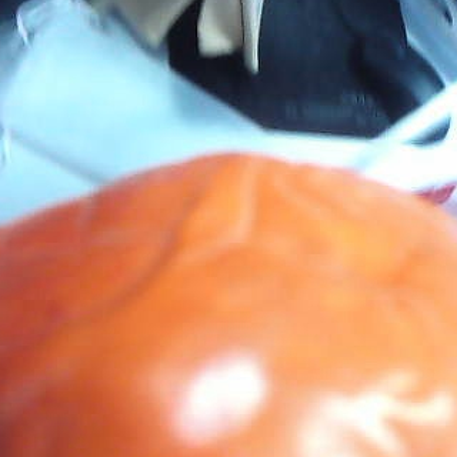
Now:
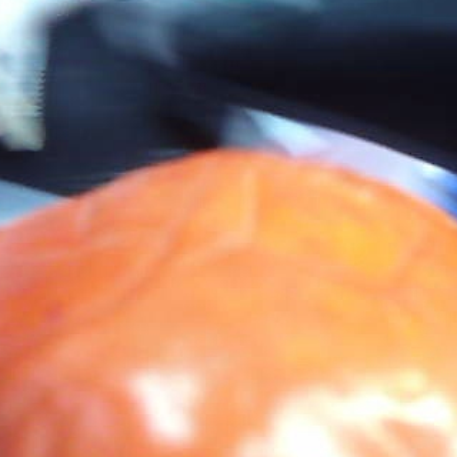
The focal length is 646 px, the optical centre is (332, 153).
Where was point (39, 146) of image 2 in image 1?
[257, 66]
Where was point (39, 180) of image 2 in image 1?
[256, 97]
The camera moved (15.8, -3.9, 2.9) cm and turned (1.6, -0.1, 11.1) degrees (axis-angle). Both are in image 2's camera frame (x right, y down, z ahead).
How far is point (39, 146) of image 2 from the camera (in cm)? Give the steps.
In image 1: (257, 66)
Lens distortion: small
Corrected for the turn = (257, 66) rotated by (-1.6, 0.1, -11.1) degrees = (245, 100)
Disparity in x = 245 - 39 = 206 px
Pixels from centre = 245 - 332 = -87 px
Depth = (focal length * move right - pixels from centre * move ahead) / disparity = (646 * 15.8 - (-87) * 2.9) / 206 = (10206.8 - (-252.3)) / 206 = 10459.1 / 206 = 50.8 cm
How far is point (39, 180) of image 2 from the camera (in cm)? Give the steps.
In image 1: (256, 97)
Lens distortion: small
Corrected for the turn = (256, 97) rotated by (-1.6, 0.1, -11.1) degrees = (250, 131)
Disparity in x = 250 - 39 = 211 px
Pixels from centre = 250 - 332 = -82 px
Depth = (focal length * move right - pixels from centre * move ahead) / disparity = (646 * 15.8 - (-82) * 2.9) / 211 = (10206.8 - (-237.8)) / 211 = 10444.6 / 211 = 49.5 cm
